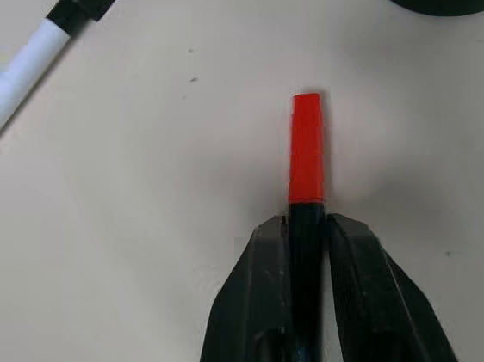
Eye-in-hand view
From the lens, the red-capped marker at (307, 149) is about 10 cm away.
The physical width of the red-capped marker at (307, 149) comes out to 1 cm.
